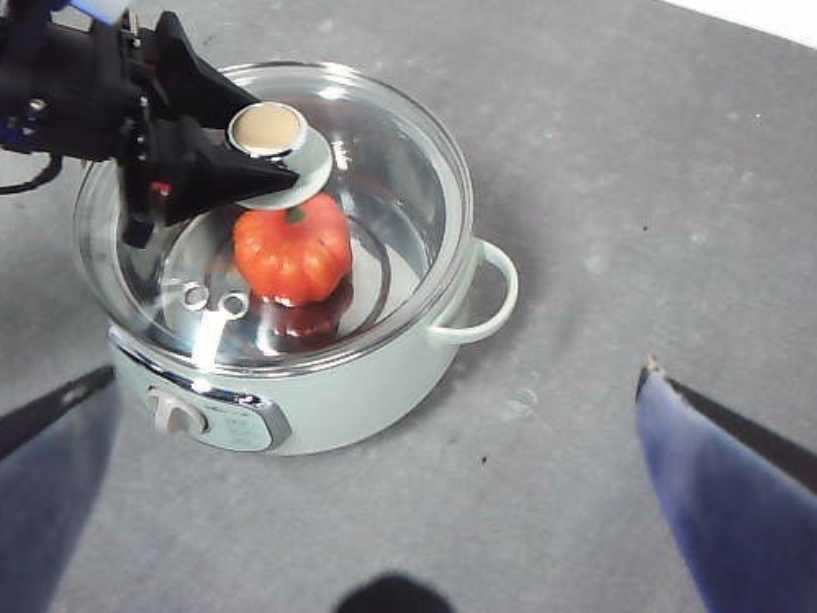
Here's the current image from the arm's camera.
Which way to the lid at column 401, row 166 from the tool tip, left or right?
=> right
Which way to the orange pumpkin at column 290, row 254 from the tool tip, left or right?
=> left
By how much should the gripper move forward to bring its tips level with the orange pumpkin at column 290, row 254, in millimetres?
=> ~314 mm
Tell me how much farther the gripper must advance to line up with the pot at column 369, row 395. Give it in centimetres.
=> ~25.4 cm
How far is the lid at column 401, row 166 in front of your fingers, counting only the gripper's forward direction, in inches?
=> ~15.3 in
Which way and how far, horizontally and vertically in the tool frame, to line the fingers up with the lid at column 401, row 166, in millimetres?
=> right by 16 mm, then down by 65 mm
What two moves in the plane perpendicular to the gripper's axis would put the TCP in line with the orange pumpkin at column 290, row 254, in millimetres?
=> left by 56 mm, then down by 102 mm
